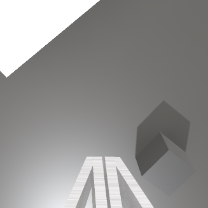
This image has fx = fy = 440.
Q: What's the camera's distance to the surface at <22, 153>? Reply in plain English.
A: In this image, the depth of the surface at <22, 153> is roughly 27.8 centimeters.
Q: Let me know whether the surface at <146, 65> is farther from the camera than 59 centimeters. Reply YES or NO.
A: NO
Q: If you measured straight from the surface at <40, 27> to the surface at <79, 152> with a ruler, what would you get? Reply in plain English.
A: distance from the surface at <40, 27> to the surface at <79, 152> is roughly 10.7 centimeters
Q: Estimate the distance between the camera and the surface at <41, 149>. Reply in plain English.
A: The depth of the surface at <41, 149> is 27.9 centimeters.
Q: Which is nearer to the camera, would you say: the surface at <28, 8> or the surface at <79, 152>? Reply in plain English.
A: Measured from the camera, the closer of the surface at <28, 8> and the surface at <79, 152> is the surface at <28, 8>.
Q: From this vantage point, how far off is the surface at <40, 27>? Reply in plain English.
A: Measured from the camera, the surface at <40, 27> is 19.8 centimeters away.
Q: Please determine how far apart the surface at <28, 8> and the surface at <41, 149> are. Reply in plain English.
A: Measured in 3D, the distance from the surface at <28, 8> to the surface at <41, 149> is 11.1 centimeters.
